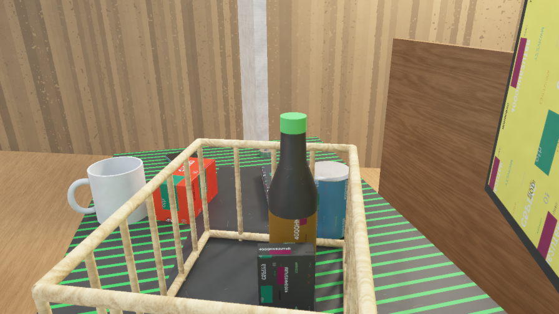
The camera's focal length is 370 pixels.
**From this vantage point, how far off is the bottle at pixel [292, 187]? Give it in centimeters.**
42.3

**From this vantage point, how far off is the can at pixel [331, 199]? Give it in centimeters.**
55.9

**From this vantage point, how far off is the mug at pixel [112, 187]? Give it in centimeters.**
61.1

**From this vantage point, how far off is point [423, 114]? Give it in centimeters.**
94.3

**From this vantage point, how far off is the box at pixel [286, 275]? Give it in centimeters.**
42.8

